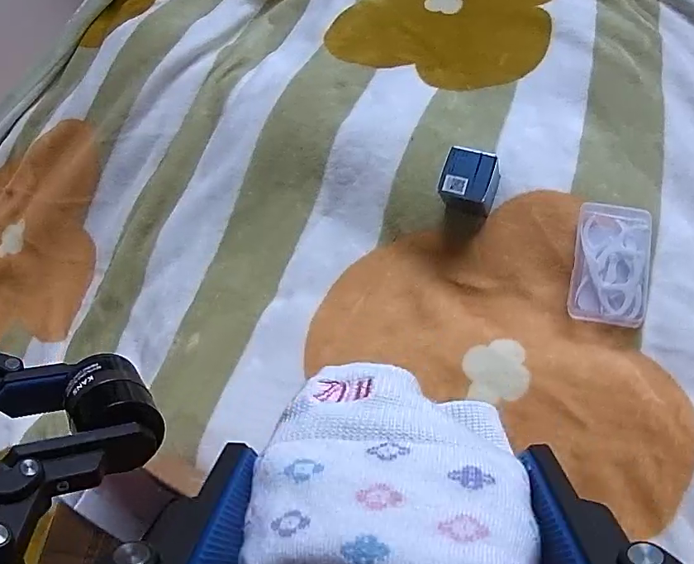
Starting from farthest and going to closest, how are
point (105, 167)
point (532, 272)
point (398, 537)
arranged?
1. point (105, 167)
2. point (532, 272)
3. point (398, 537)

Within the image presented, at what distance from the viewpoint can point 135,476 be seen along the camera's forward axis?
0.970 ft

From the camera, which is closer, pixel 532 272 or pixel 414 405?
pixel 414 405

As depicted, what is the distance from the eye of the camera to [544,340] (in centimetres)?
31.5

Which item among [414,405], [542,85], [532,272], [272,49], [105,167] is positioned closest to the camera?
[414,405]

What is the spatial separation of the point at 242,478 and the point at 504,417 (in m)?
0.227

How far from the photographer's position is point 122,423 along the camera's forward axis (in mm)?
163

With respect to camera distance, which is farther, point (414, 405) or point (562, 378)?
point (562, 378)

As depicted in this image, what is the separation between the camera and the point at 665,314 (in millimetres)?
293

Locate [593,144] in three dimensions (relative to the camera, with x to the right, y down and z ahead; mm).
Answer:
(198, -116, 369)

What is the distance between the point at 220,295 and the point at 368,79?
24.7 cm

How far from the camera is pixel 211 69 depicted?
51.2cm

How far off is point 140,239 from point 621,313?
16.43 inches

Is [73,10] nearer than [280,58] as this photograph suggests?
No

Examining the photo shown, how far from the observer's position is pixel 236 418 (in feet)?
1.152

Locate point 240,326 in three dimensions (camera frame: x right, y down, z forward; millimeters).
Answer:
(-85, 34, 395)

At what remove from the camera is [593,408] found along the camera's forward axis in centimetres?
27.7

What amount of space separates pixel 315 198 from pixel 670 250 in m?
0.290

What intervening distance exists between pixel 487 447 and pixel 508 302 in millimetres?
254

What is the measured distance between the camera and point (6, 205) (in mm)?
501

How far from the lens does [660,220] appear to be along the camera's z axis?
32.5cm

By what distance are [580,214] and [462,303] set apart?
110 millimetres

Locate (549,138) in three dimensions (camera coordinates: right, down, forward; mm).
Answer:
(164, -121, 381)
